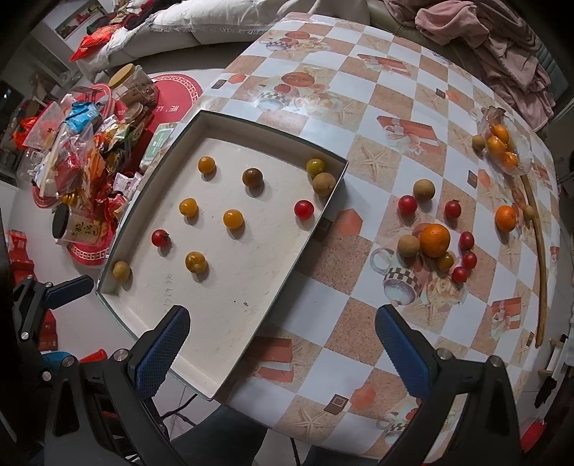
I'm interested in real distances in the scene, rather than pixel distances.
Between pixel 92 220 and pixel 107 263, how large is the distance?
0.45m

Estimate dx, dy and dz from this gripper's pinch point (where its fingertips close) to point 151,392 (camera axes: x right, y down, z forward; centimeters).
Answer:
(-5.4, 2.4, -6.5)

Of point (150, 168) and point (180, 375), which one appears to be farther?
point (150, 168)

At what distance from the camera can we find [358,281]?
8.76 inches

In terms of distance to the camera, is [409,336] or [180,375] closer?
[409,336]

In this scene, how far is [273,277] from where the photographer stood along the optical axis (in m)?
0.23

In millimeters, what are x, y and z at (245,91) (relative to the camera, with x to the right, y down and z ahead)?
(-56, -240, 281)

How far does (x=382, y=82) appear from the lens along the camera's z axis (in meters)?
0.26

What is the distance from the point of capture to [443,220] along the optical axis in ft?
0.72

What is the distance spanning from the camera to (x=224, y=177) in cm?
25.4

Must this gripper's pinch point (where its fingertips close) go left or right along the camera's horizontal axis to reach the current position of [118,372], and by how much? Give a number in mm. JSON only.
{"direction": "left", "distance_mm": 60}

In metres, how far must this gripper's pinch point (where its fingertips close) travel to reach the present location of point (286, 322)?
0.11

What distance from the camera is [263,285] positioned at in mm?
226

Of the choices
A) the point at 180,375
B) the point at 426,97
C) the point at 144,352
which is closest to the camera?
the point at 144,352

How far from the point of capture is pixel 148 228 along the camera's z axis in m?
0.26

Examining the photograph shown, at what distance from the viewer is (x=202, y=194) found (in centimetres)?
25.3

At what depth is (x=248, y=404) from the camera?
20.8 centimetres

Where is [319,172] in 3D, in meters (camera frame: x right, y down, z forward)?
(0.041, -0.078, 0.228)

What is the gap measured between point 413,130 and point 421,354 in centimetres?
29.9

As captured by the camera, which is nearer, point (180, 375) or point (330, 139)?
point (180, 375)

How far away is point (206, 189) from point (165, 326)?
0.20 metres

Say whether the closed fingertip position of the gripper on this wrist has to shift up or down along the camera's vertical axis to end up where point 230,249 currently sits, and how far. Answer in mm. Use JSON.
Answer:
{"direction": "up", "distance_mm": 31}

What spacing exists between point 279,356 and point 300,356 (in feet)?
0.07

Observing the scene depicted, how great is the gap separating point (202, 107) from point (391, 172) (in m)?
0.29

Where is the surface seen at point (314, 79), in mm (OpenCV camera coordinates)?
(51, -257, 271)

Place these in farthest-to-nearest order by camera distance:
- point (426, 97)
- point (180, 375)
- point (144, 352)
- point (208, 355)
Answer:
point (426, 97) → point (208, 355) → point (180, 375) → point (144, 352)

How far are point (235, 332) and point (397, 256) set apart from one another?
19.5 cm
